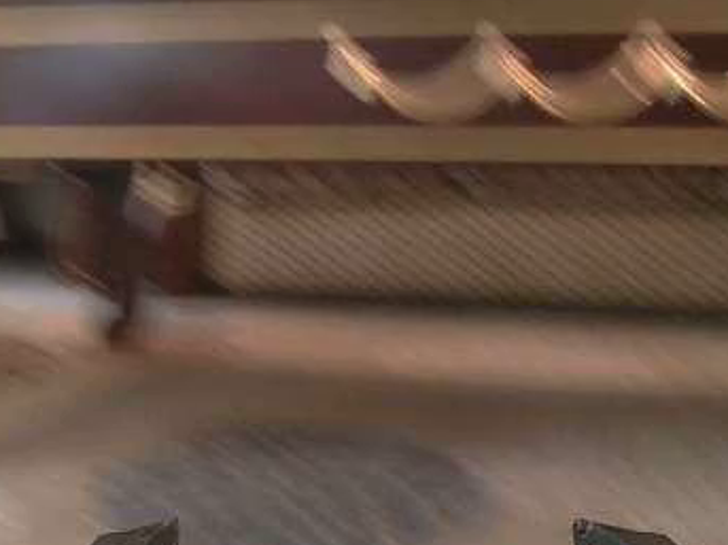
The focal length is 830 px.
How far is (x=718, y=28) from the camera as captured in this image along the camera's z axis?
1.900 ft

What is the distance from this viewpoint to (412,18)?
0.609 meters

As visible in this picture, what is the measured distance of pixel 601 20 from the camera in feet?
1.930

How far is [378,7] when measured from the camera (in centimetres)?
61.2

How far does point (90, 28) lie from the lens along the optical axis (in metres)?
0.668

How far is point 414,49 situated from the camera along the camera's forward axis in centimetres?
61.5

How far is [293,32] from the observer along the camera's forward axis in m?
0.633
